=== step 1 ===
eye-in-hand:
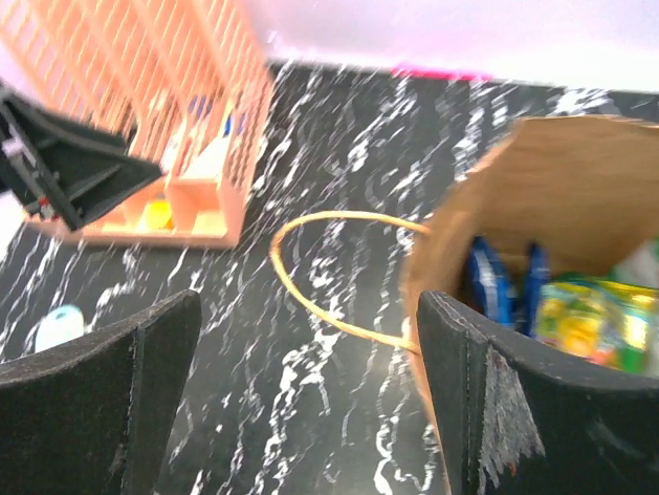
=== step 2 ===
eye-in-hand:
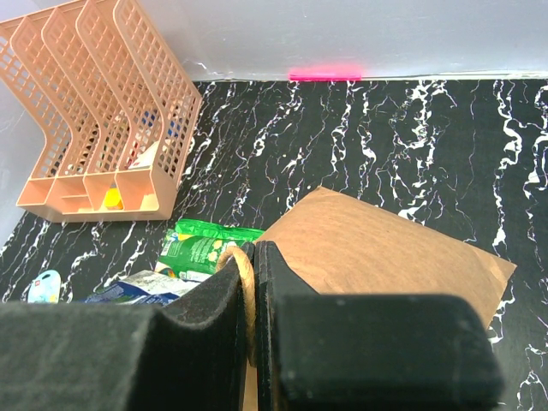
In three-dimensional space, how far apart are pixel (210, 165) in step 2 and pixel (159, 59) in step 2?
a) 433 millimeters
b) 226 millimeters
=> b) 226 millimeters
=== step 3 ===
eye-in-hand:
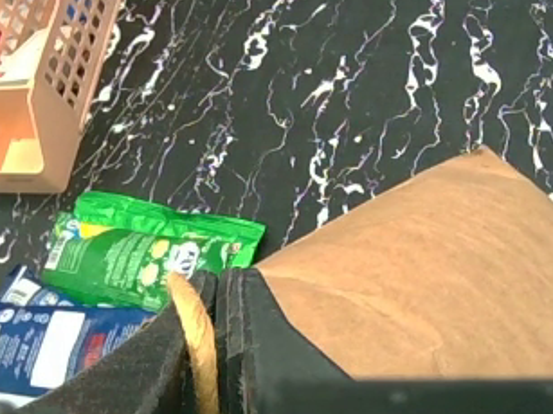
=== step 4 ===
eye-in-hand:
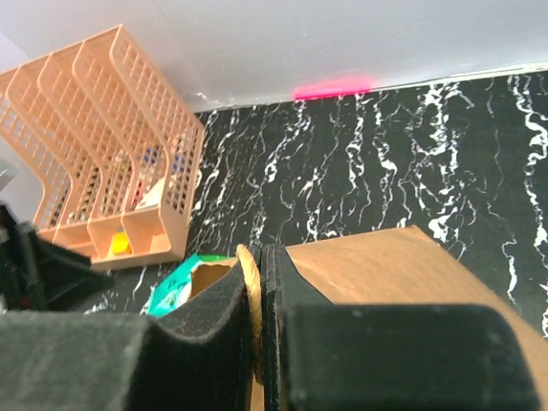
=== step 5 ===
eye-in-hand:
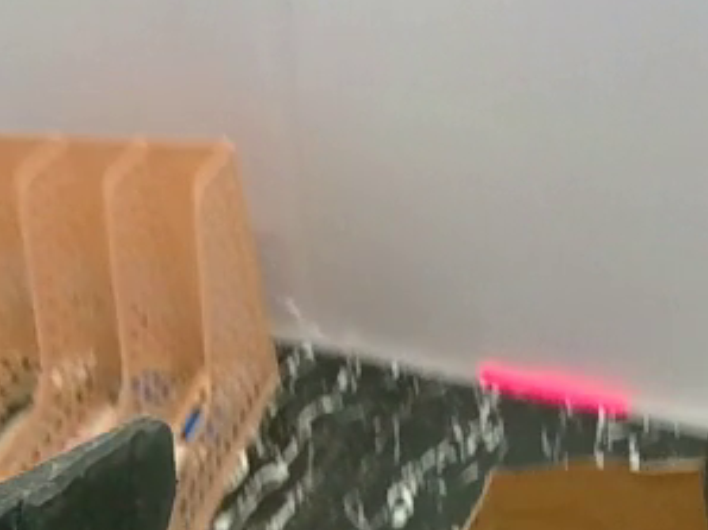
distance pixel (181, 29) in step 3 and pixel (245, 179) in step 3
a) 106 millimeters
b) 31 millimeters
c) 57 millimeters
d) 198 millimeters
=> d) 198 millimeters
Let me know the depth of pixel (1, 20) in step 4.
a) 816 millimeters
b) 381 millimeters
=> a) 816 millimeters
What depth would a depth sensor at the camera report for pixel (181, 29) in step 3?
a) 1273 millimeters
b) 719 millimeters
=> b) 719 millimeters
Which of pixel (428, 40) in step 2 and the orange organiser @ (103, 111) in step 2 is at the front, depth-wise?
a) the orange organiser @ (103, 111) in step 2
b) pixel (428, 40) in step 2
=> b) pixel (428, 40) in step 2
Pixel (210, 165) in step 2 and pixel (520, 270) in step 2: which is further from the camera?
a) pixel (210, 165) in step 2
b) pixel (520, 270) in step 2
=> a) pixel (210, 165) in step 2
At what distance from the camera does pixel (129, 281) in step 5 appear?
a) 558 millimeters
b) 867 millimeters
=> b) 867 millimeters
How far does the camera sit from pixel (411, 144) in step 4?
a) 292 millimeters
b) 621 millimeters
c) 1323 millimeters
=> b) 621 millimeters
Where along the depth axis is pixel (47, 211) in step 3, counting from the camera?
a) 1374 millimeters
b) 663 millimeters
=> b) 663 millimeters
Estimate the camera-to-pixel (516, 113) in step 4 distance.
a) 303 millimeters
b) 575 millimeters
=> b) 575 millimeters
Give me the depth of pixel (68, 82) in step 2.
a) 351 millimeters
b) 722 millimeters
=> b) 722 millimeters
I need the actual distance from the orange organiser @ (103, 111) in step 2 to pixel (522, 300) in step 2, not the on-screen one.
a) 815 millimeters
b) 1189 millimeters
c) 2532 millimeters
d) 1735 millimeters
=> a) 815 millimeters
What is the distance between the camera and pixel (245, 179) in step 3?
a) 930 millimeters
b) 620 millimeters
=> b) 620 millimeters
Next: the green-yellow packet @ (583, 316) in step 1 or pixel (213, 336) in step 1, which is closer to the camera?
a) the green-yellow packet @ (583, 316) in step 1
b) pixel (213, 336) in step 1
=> a) the green-yellow packet @ (583, 316) in step 1
